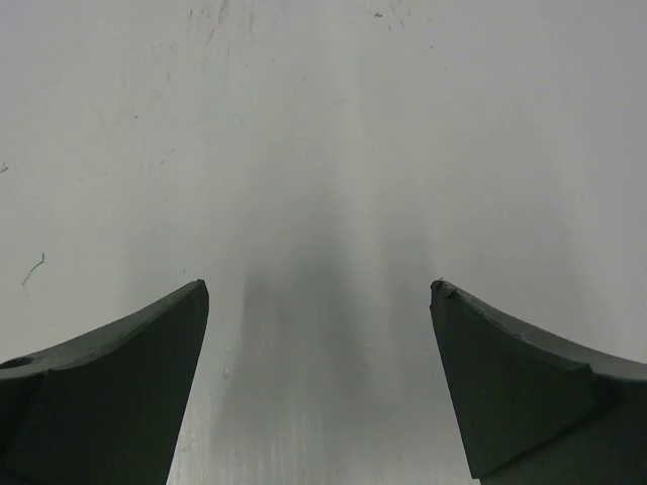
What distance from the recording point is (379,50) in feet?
0.75

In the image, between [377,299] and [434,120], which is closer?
[377,299]

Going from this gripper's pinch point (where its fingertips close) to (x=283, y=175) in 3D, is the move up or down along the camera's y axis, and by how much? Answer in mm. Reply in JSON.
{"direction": "up", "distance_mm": 52}

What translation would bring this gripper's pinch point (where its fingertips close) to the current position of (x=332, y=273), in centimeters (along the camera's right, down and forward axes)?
(0.6, -0.3, 3.8)

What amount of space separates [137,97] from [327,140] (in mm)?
106

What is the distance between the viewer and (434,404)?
17.1 cm

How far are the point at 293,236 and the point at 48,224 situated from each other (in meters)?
0.12

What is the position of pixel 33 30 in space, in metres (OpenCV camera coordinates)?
(-0.167, -0.123, 0.225)

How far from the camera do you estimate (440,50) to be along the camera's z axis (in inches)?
9.09

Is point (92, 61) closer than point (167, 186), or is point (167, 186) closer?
point (167, 186)

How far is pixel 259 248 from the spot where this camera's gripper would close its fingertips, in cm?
5.2

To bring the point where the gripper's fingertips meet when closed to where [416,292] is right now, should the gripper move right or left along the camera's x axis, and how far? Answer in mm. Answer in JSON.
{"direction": "right", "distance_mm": 45}

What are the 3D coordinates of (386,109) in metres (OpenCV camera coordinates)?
(0.035, -0.074, 0.217)

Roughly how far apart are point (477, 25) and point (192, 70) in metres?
0.17

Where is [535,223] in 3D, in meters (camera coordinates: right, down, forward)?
(0.107, -0.010, 0.199)

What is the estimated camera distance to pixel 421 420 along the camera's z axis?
0.17 m

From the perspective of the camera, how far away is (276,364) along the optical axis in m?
0.17

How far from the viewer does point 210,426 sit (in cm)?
16.5

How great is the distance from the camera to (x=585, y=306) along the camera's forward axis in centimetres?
18.6

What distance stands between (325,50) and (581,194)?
16.2 centimetres

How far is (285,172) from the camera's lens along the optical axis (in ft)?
0.67

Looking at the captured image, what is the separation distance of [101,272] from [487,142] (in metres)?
0.21

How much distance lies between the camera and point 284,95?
0.713ft

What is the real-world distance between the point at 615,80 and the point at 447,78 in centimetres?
10.0
